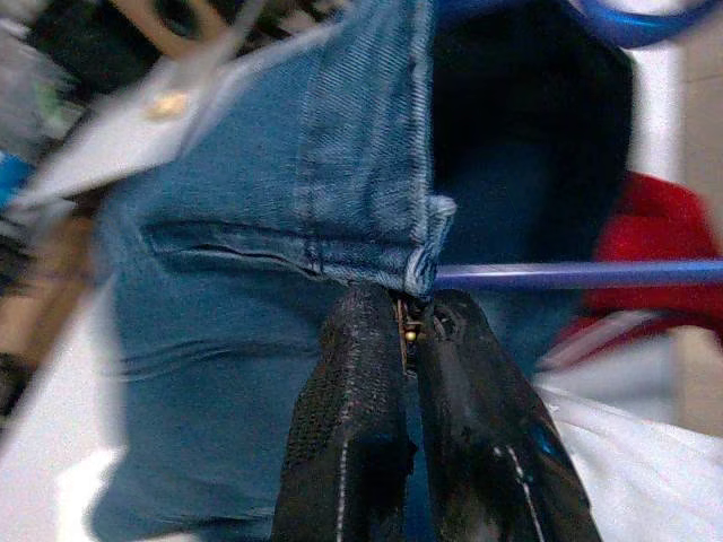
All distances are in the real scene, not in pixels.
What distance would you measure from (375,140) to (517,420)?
0.066m

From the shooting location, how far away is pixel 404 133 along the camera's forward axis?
0.319 feet

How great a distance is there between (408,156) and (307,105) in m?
0.034

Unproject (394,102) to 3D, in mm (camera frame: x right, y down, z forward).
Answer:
(6, -38, 99)

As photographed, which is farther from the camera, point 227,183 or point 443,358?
point 227,183

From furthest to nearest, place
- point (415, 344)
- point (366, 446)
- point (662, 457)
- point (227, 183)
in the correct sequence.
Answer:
point (662, 457) > point (227, 183) > point (415, 344) > point (366, 446)

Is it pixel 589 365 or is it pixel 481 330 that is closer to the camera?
pixel 481 330

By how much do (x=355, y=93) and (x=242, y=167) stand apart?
0.036 metres

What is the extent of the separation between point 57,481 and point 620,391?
1.693 ft

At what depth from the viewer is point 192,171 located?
0.412ft

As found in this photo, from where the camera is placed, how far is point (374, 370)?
0.219ft

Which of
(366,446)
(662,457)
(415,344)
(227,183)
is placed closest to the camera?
(366,446)

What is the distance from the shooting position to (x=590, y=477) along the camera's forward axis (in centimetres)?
22.0

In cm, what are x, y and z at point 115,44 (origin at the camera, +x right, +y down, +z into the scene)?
(-51.0, -47.1, 91.7)

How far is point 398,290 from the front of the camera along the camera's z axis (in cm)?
9.3

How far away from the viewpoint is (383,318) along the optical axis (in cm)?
8.1

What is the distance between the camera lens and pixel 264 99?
0.125 metres

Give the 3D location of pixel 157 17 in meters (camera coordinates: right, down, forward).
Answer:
(-0.399, -0.495, 0.862)

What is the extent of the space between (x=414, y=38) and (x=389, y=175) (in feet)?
0.100

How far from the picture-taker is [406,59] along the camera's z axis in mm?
98

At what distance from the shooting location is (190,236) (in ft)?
0.425

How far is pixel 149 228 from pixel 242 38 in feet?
2.773

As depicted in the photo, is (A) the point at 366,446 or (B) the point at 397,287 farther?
(B) the point at 397,287
